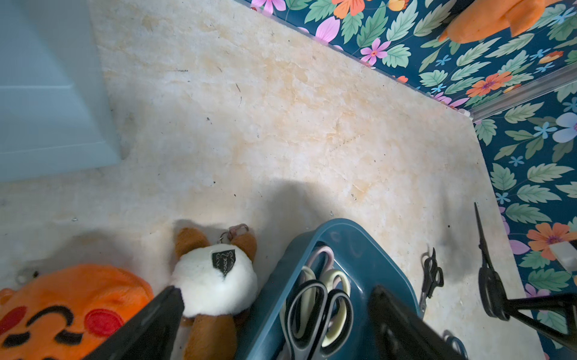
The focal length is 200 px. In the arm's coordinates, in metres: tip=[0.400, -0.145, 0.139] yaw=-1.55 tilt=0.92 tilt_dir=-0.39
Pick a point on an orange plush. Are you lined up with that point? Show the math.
Orange plush: at (65, 313)
Going straight down, the gripper lands at: (232, 280)
Error right in the picture ≈ -0.095 m
Error up in the picture ≈ -0.010 m
Picture right, in the arm's axes = (cos(yaw), sin(yaw)) = (cos(-1.55), sin(-1.55)) = (0.021, -1.000)
Picture up, in the arm's axes = (-sin(yaw), cos(yaw)) = (1.000, 0.021)
Move = error right × picture right + error up × picture up = -0.095 × (0.021, -1.000) + (-0.010) × (1.000, 0.021) = (-0.012, 0.095) m
Goal = tip + move = (0.400, -0.145) + (-0.012, 0.095) = (0.388, -0.050) m
Distance to move = √((-0.012)² + 0.095²) = 0.096 m
Lined up (within 0.02 m)? 0.096 ≥ 0.02, so no
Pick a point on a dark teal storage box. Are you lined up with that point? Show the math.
Dark teal storage box: at (361, 259)
Going straight down, the gripper lands at: (232, 280)
Error right in the picture ≈ 0.150 m
Error up in the picture ≈ 0.014 m
Picture right, in the arm's axes = (cos(yaw), sin(yaw)) = (cos(-1.55), sin(-1.55)) = (0.021, -1.000)
Picture up, in the arm's axes = (-sin(yaw), cos(yaw)) = (1.000, 0.021)
Move = error right × picture right + error up × picture up = 0.150 × (0.021, -1.000) + 0.014 × (1.000, 0.021) = (0.017, -0.150) m
Goal = tip + move = (0.400, -0.145) + (0.017, -0.150) = (0.417, -0.295) m
Distance to move = √(0.017² + (-0.150)²) = 0.151 m
Lined up (within 0.02 m)? 0.151 ≥ 0.02, so no
